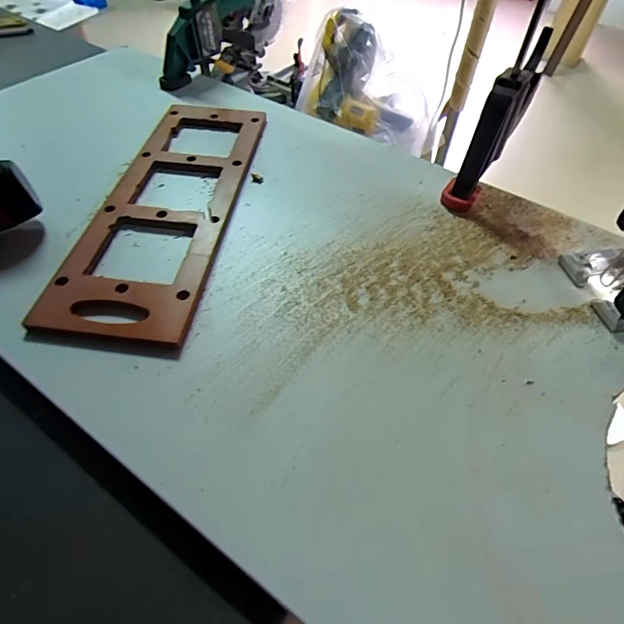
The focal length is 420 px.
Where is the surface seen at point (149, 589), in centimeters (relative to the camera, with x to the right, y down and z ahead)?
(-8.7, 14.9, 22.7)

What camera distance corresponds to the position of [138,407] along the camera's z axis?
0.265 m

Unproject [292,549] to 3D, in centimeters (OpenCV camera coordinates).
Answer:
(-1.0, 12.5, 22.2)

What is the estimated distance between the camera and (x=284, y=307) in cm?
31.9

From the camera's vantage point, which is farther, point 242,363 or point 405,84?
point 405,84

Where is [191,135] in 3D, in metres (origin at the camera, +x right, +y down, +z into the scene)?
(-0.132, -0.193, 0.465)

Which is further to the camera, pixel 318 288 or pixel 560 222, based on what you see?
pixel 560 222

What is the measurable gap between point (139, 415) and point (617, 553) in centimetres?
27.8

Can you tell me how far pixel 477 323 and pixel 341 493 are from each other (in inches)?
6.37

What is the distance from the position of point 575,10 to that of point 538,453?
105.11 inches

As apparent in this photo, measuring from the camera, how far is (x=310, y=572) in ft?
0.709

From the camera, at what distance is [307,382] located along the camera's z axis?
28.0cm

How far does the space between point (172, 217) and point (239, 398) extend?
181 mm

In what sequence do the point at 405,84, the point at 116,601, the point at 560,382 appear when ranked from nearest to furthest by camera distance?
1. the point at 116,601
2. the point at 560,382
3. the point at 405,84

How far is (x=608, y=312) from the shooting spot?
0.316m

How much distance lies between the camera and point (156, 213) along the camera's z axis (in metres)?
0.370

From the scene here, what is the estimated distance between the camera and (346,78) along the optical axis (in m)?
1.451

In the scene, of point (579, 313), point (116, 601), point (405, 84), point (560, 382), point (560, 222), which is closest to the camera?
point (116, 601)

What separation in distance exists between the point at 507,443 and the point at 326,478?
0.113 metres

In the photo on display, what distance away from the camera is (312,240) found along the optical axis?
0.365m

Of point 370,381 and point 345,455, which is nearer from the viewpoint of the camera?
point 345,455

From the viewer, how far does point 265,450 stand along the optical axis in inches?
9.90

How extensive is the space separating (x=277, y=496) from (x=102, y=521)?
0.104 metres
